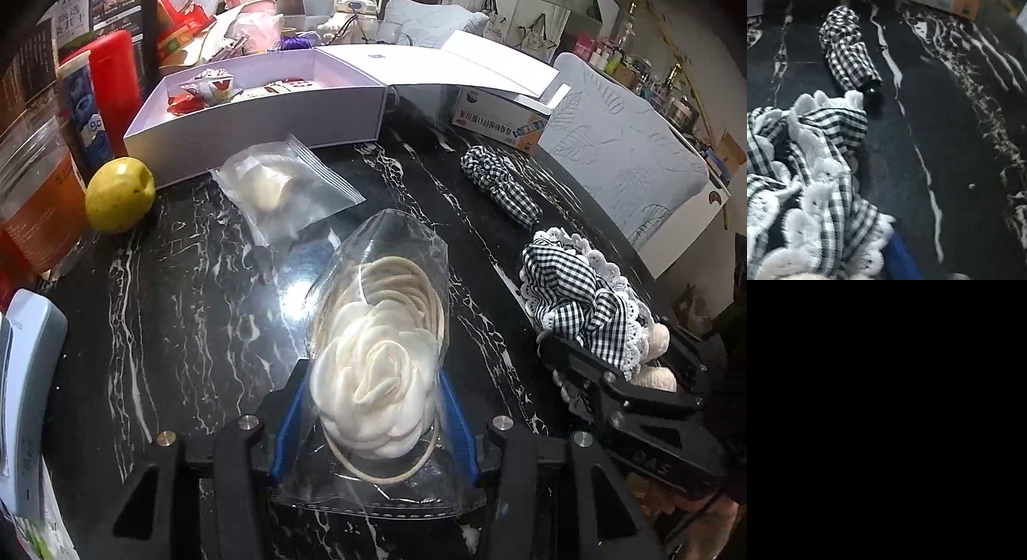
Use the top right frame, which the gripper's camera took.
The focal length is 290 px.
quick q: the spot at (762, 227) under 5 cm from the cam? no
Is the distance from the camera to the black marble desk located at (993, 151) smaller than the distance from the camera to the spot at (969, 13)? yes
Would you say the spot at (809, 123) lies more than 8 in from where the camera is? no
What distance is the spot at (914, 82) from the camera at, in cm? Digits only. 20
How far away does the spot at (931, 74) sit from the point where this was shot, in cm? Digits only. 21
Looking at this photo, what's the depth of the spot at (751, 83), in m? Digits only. 0.18
